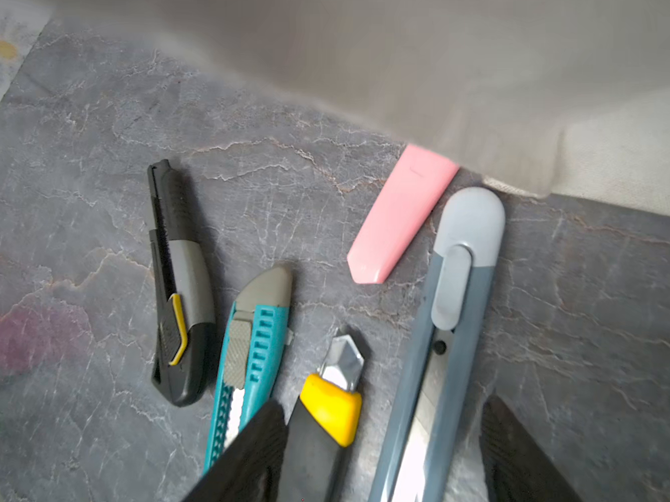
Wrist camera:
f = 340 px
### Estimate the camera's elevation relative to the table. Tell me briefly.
It's 0.161 m up.

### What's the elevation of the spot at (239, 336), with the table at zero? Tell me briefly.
Its height is 0.015 m.

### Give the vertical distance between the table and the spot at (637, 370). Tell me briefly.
It's 0.000 m up.

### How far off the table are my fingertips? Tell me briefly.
The tips are 0.062 m up.

